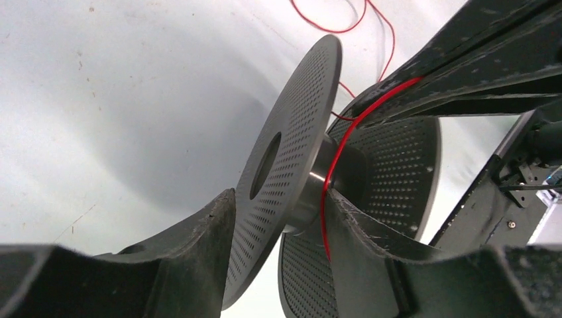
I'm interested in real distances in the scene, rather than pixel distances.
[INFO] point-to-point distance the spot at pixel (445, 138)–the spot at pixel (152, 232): 377 millimetres.
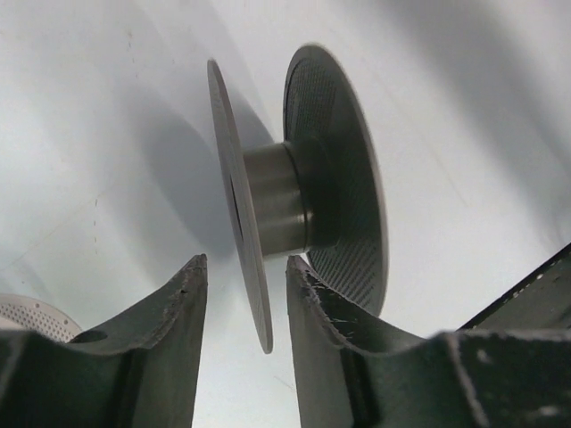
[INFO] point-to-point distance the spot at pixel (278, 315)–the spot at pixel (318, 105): 213 millimetres.
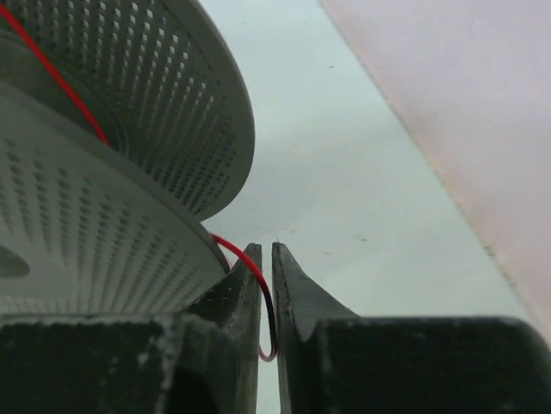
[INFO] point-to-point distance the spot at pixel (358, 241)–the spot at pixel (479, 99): 263 millimetres.
